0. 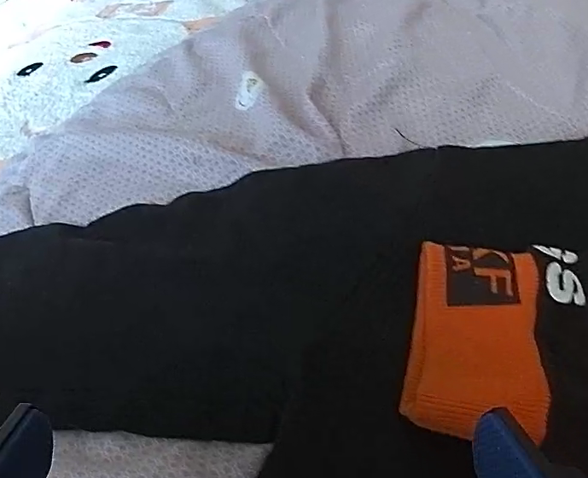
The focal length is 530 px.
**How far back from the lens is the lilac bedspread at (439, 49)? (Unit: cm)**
I'd say 35.8 centimetres.

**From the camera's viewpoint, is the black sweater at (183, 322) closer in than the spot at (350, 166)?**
Yep.

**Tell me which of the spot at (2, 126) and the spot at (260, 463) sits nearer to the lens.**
Should be the spot at (260, 463).

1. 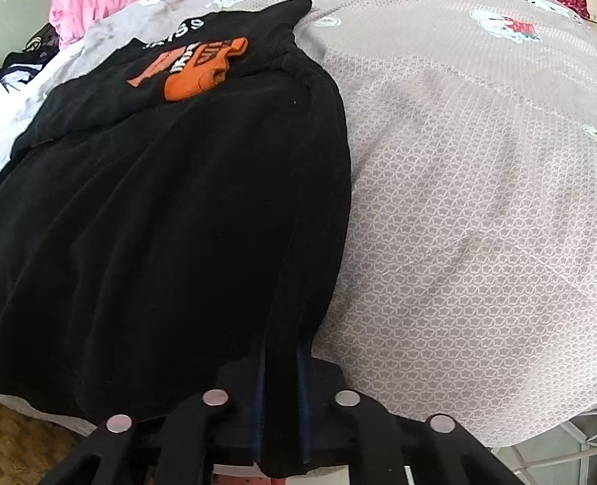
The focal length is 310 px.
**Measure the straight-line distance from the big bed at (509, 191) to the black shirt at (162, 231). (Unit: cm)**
The distance is about 16.9 centimetres.

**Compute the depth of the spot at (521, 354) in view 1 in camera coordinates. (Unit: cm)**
Looks like 9.7 centimetres.

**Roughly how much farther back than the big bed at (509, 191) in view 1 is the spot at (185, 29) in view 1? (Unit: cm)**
My estimate is 20.6 centimetres.

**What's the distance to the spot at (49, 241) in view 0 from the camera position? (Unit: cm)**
It's about 27.4 centimetres away.

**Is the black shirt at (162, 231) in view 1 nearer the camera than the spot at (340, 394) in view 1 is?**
Nope.

